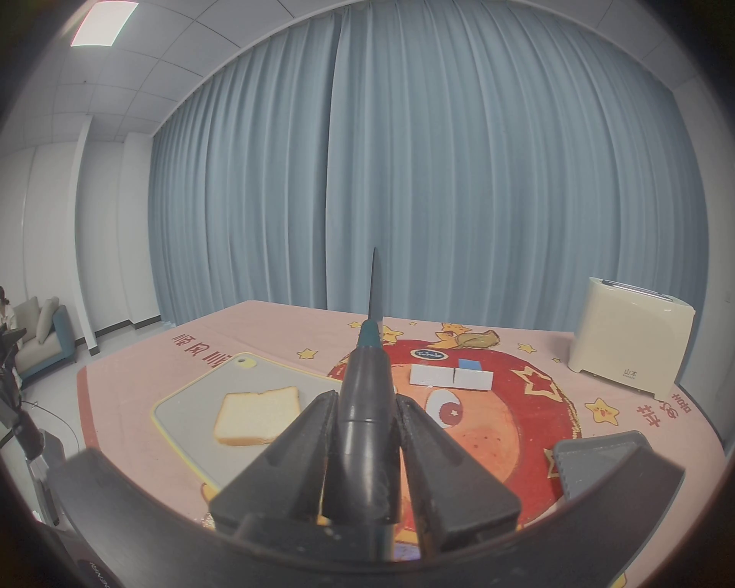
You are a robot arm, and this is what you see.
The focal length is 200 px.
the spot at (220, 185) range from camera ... 1206 millimeters
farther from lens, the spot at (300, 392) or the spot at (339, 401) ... the spot at (300, 392)
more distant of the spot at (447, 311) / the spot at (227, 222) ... the spot at (227, 222)
